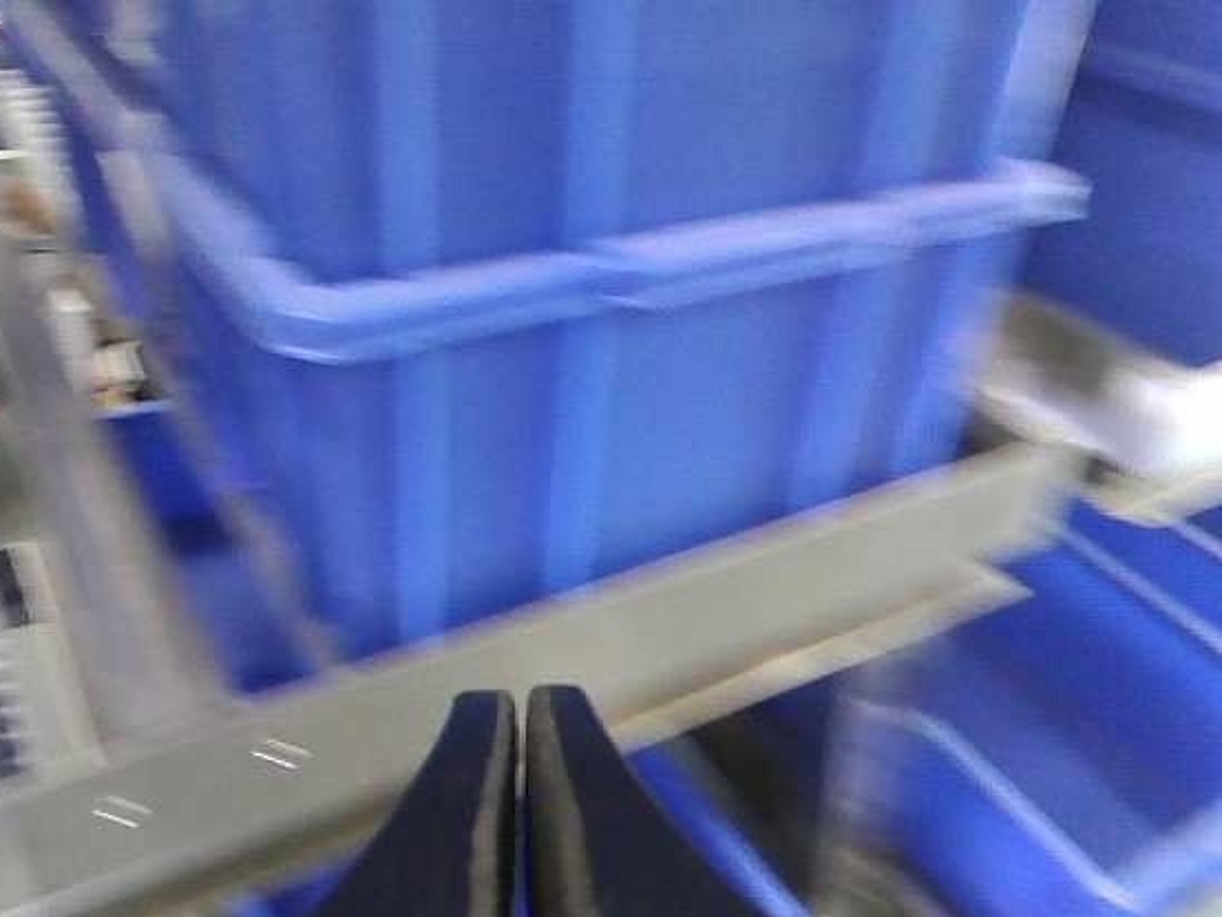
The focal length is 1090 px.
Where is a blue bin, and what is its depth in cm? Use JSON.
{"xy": [473, 440], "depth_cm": 41.6}
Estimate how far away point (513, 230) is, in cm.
38.7
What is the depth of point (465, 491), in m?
0.429
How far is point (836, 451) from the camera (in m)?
0.529
